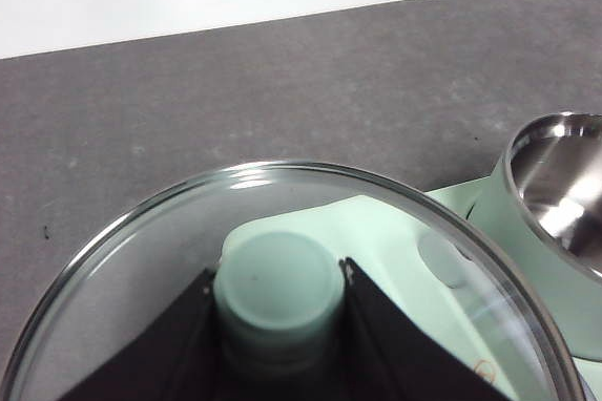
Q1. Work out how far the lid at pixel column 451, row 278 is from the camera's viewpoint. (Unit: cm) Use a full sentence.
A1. The estimated depth of the lid at pixel column 451, row 278 from the camera is 27.1 centimetres.

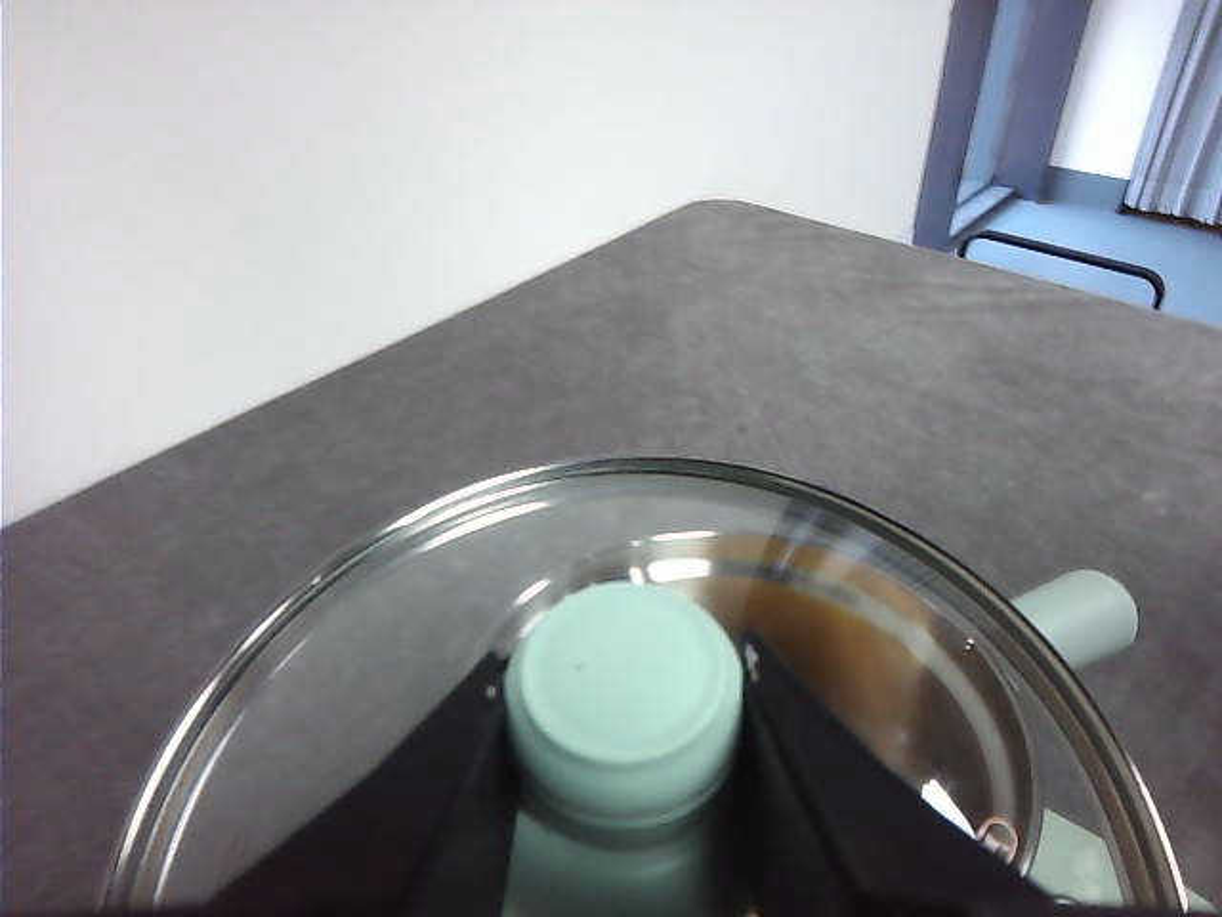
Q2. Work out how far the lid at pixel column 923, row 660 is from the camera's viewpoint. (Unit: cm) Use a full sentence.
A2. The estimated depth of the lid at pixel column 923, row 660 from the camera is 16.7 centimetres.

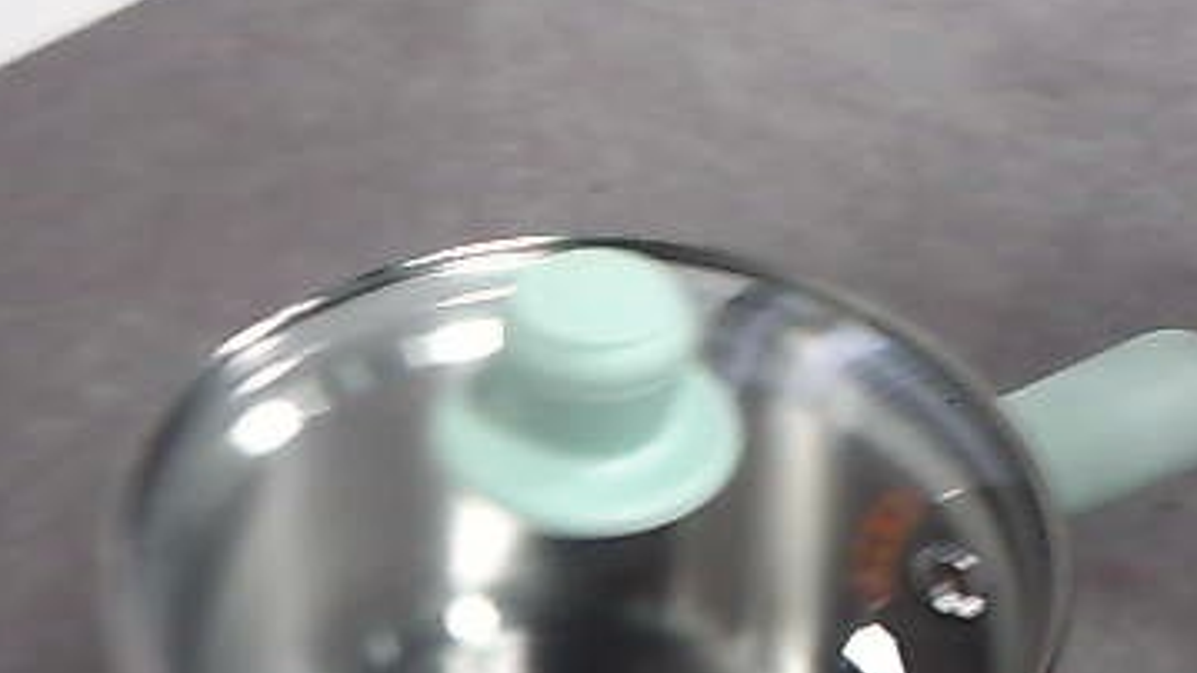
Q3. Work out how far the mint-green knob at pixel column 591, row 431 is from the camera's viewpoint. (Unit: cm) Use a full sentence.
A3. The estimated depth of the mint-green knob at pixel column 591, row 431 from the camera is 23.5 centimetres.

